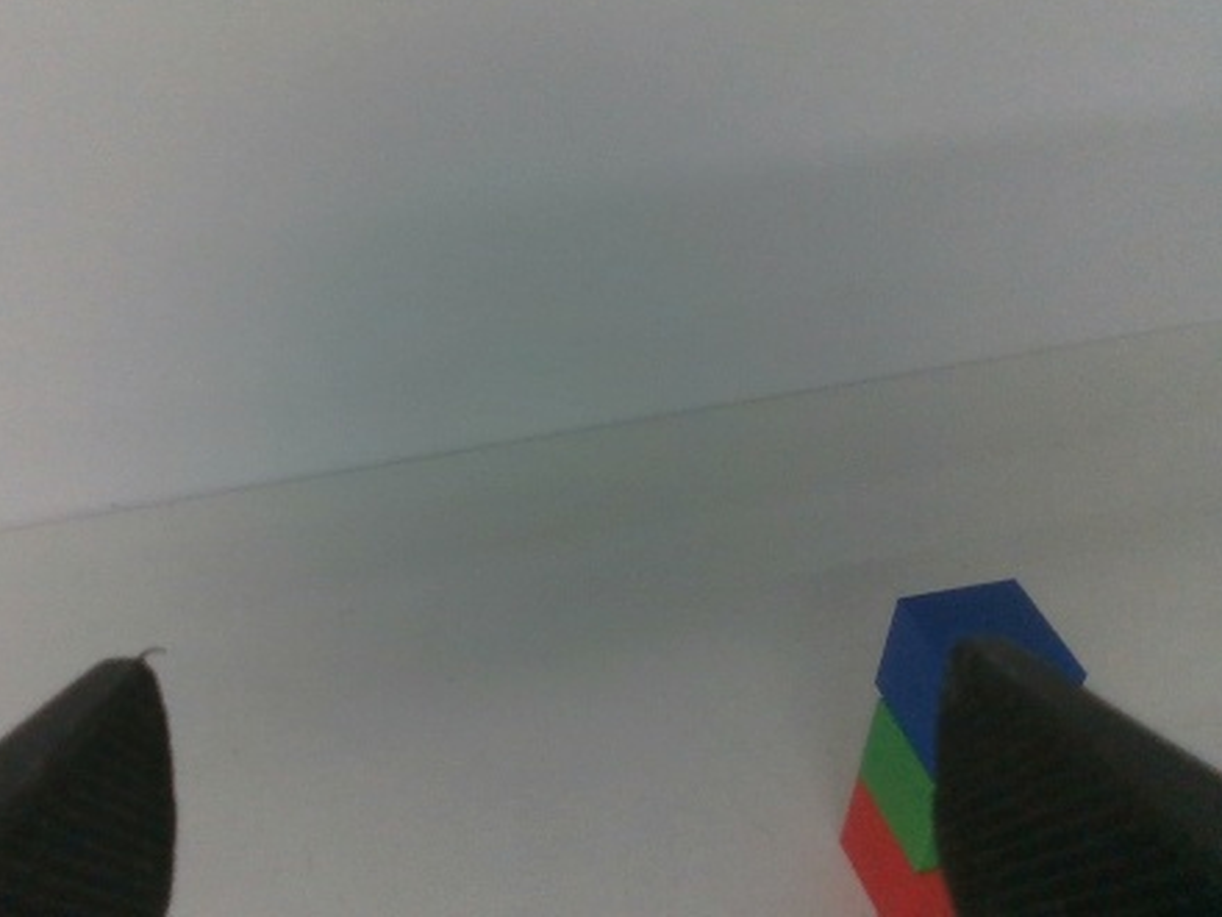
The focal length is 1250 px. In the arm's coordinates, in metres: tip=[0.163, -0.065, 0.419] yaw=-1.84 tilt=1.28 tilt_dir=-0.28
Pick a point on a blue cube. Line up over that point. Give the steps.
Blue cube: at (990, 609)
Spot straight below the gripper: below the picture
Offset right in the picture ≈ 0.181 m
Offset up in the picture ≈ 0.247 m
Picture right, in the arm's axes = (cos(yaw), sin(yaw)) = (cos(-1.84), sin(-1.84)) = (-0.266, -0.964)
Picture up, in the arm's axes = (-sin(yaw), cos(yaw)) = (0.964, -0.266)
Move = offset right × picture right + offset up × picture up = 0.181 × (-0.266, -0.964) + 0.247 × (0.964, -0.266) = (0.190, -0.240) m
Target = tip + move = (0.163, -0.065) + (0.190, -0.240) = (0.353, -0.305) m
Length of the move = √(0.190² + (-0.240)²) = 0.306 m
Lined up before the move (within 0.02 m)? 0.306 ≥ 0.02, so no
